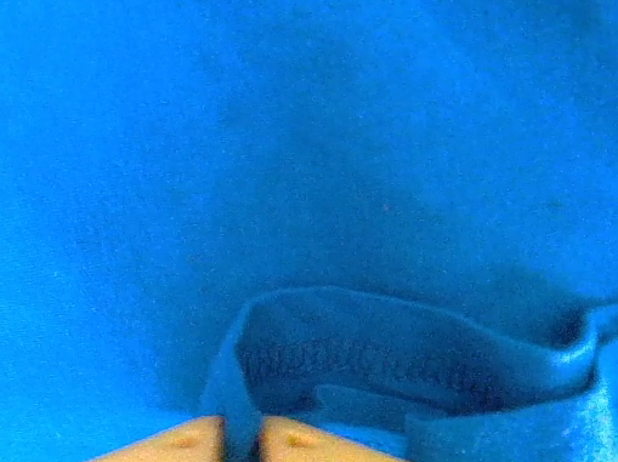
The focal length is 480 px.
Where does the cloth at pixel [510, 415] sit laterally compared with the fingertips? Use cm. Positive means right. 5.3
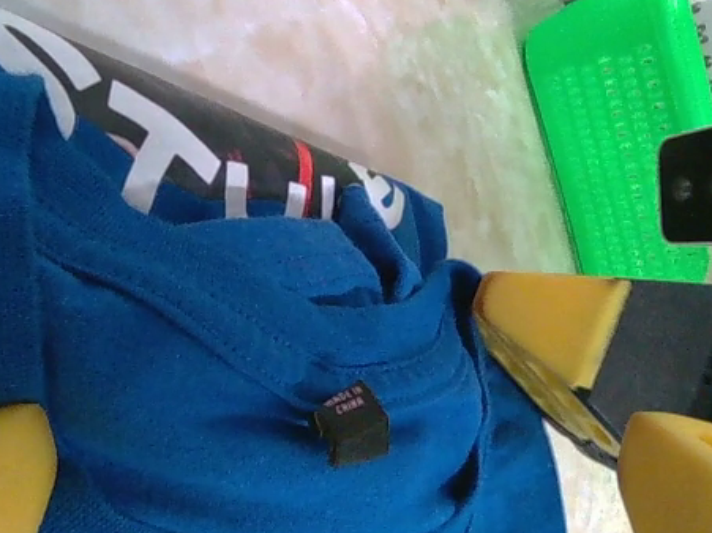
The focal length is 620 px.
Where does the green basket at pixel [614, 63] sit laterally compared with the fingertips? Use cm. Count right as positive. 17.8
